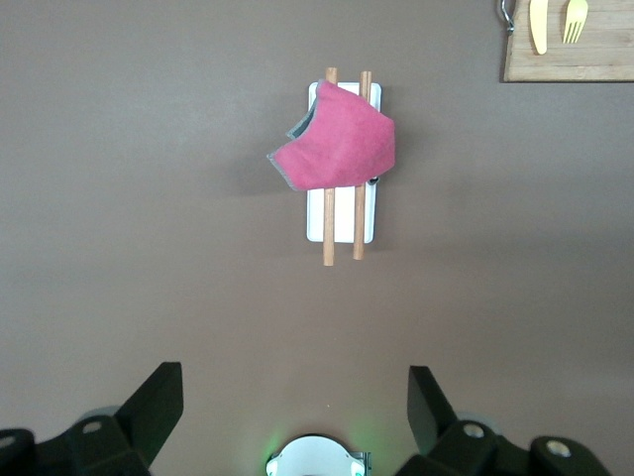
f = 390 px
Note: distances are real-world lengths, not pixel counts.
How far off is point (x=313, y=182) from point (x=27, y=309)? Answer in a sentence.
=> From point (x=27, y=309) to point (x=313, y=182) it is 60.5 centimeters.
Measure how far point (x=482, y=368) and point (x=245, y=269) are from each other. Answer in a sentence.
=> The segment joining point (x=482, y=368) and point (x=245, y=269) has a length of 45.0 centimeters.
Could you estimate how far point (x=216, y=272) is from the camera? Answer in a sentence.
=> The distance from the camera to point (x=216, y=272) is 65.2 centimeters.
What's the range from the camera to point (x=68, y=391)? Answer in a sentence.
=> The depth at point (x=68, y=391) is 72.4 centimeters.
